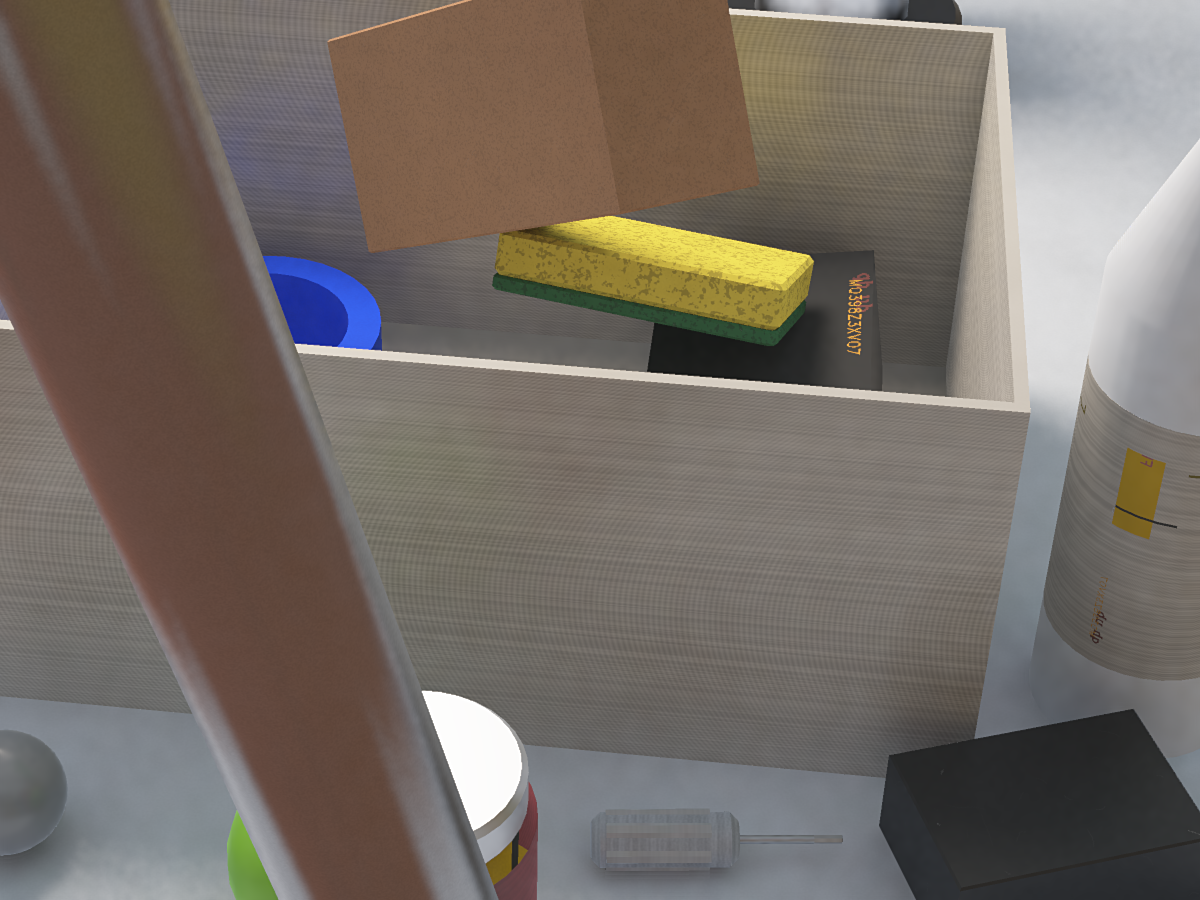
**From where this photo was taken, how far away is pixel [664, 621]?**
82.4 centimetres

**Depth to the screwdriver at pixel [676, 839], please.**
81.0 centimetres

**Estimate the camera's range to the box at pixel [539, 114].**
81.3 centimetres

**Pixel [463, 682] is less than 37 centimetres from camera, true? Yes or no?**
no

